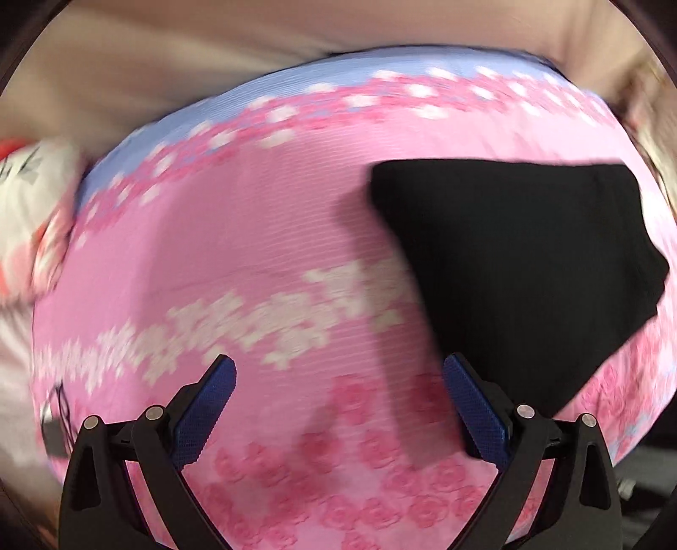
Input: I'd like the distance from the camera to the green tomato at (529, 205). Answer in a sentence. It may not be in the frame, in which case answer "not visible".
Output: not visible
Input: What is the depth value of the pink flowered cloth at (254, 237)? Answer in a sentence. It may not be in the frame, in which case answer "not visible".
Output: The pink flowered cloth at (254, 237) sits about 22.8 cm away.
